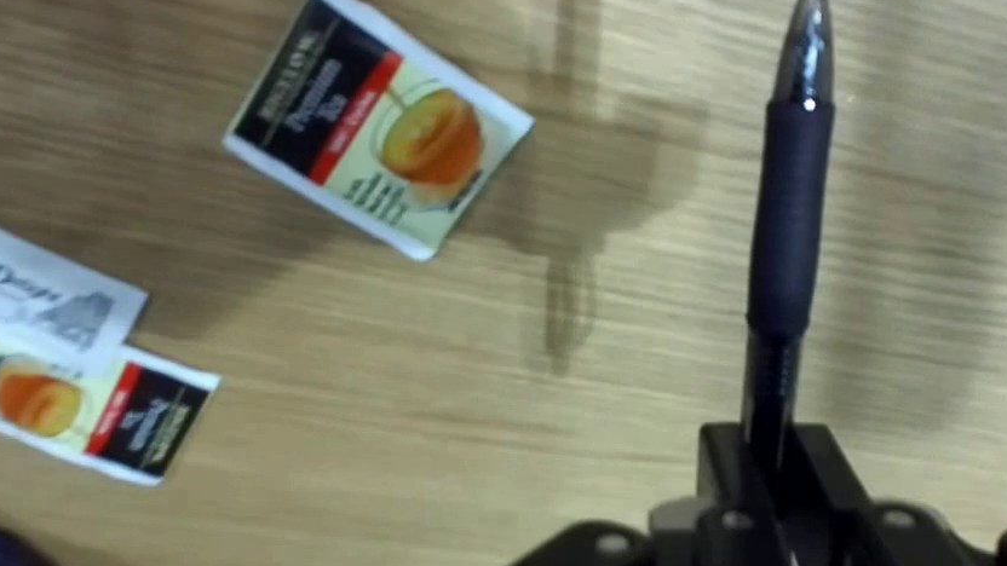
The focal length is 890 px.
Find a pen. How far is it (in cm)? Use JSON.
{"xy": [792, 213], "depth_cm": 14.3}
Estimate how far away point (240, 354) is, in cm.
29.0
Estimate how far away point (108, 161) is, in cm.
24.5
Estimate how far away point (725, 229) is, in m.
0.276
